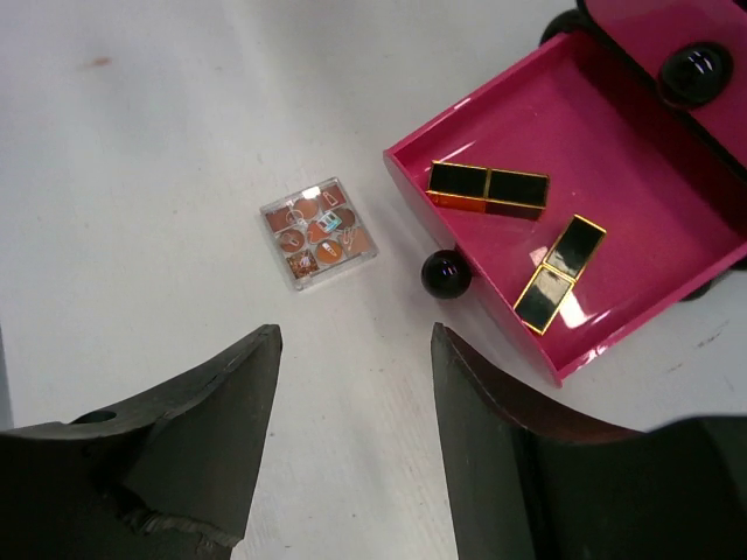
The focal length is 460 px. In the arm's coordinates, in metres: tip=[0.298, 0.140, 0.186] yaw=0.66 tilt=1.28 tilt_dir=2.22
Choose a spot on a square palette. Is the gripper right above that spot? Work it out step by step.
Square palette: at (320, 233)
Going straight down, the gripper lands at: (350, 407)
Offset right in the image ~ -0.026 m
Offset up in the image ~ 0.126 m
Image right, in the arm's axes = (cos(yaw), sin(yaw)) = (cos(0.66), sin(0.66)) = (0.790, 0.613)
Image up, in the arm's axes = (-sin(yaw), cos(yaw)) = (-0.613, 0.790)
Move = offset right * image right + offset up * image up = -0.026 * (0.790, 0.613) + 0.126 * (-0.613, 0.790) = (-0.098, 0.084) m
Target = tip + move = (0.298, 0.140) + (-0.098, 0.084) = (0.200, 0.224) m
Distance to move = sqrt((-0.098)**2 + 0.084**2) = 0.129 m
Lined up (within 0.02 m)? 0.129 >= 0.02, so no
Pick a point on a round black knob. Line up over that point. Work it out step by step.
Round black knob: at (445, 274)
Going straight down, the gripper lands at: (350, 407)
Offset right in the image ~ 0.054 m
Offset up in the image ~ 0.067 m
Image right, in the arm's axes = (cos(yaw), sin(yaw)) = (cos(0.66), sin(0.66)) = (0.790, 0.613)
Image up, in the arm's axes = (-sin(yaw), cos(yaw)) = (-0.613, 0.790)
Move = offset right * image right + offset up * image up = 0.054 * (0.790, 0.613) + 0.067 * (-0.613, 0.790) = (0.002, 0.086) m
Target = tip + move = (0.298, 0.140) + (0.002, 0.086) = (0.300, 0.226) m
Distance to move = sqrt(0.002**2 + 0.086**2) = 0.086 m
Already lined up (within 0.02 m)? 0.086 >= 0.02, so no
